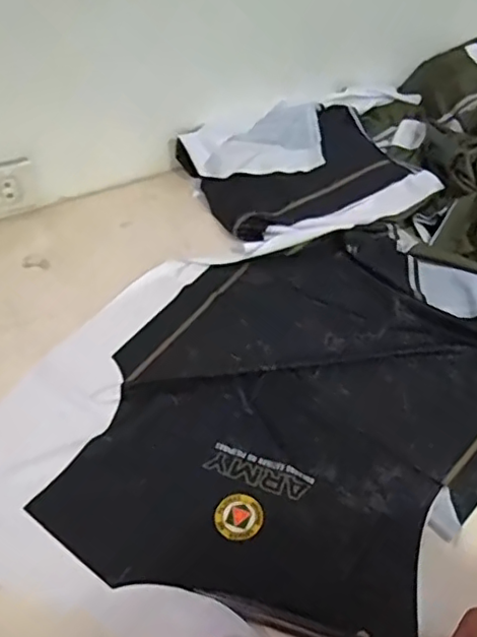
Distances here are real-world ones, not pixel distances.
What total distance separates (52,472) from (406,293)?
476 mm

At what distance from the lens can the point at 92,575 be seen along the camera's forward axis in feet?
1.86

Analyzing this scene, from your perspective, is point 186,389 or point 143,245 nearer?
point 186,389

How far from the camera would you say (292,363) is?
0.73 meters

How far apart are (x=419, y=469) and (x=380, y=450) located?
4.5 cm

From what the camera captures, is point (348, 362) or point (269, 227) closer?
point (348, 362)

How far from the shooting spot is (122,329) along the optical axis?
767mm

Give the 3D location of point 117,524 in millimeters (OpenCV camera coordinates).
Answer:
(-114, 196, 598)

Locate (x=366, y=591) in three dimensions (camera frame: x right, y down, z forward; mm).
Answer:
(116, 247, 549)

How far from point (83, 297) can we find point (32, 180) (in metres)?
0.20

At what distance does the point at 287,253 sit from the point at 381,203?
172 mm

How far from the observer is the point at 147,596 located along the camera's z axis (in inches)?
21.68

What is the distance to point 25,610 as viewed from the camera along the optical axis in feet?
1.79

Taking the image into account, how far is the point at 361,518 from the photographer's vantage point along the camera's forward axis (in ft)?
1.97

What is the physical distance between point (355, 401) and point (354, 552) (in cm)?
17.1

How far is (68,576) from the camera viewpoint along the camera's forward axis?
1.860 feet

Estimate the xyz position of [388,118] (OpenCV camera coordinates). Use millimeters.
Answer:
(252, -335, 1031)

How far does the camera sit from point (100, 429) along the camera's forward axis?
2.180 feet

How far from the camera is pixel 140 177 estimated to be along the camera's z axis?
98.1 centimetres

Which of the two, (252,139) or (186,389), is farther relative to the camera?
(252,139)

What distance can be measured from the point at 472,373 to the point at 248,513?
12.43 inches

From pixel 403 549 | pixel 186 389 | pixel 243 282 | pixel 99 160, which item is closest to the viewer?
pixel 403 549

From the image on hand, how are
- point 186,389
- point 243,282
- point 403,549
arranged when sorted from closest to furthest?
point 403,549 < point 186,389 < point 243,282
